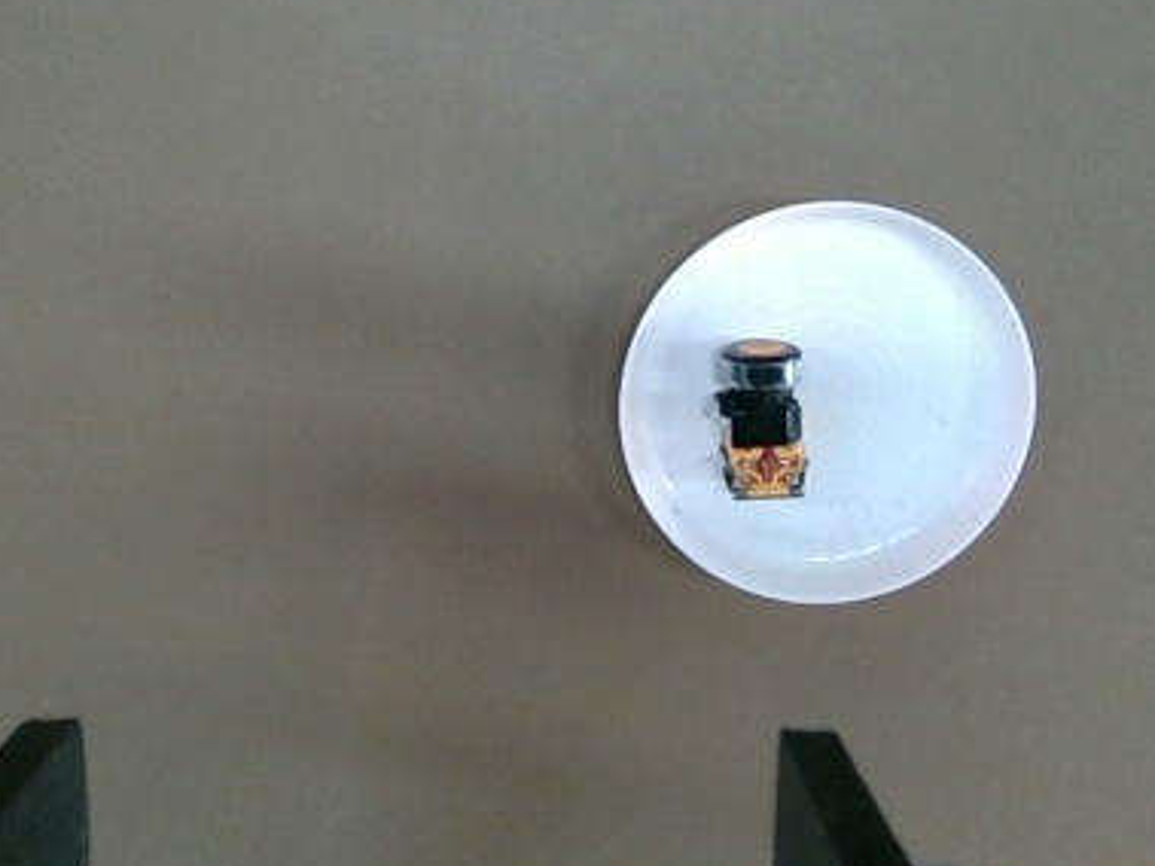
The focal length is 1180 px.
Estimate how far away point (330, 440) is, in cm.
55.7
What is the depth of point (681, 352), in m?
0.53
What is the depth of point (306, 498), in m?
0.56
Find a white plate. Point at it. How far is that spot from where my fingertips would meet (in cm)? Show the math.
Where the fingertips would meet: at (442, 757), depth ≈ 16.4 cm
White plate: at (915, 376), depth ≈ 53.0 cm
Ahead = object depth - fingertip depth = 53.0 - 16.4 = 36.6 cm
Right of the fingertips ≈ 18.9 cm
Down from the fingertips ≈ -3.8 cm
Total distance = sqrt(ahead^2 + right^2 + down^2) = sqrt(36.6^2 + 18.9^2 + (-3.8)^2) = 41.4 cm
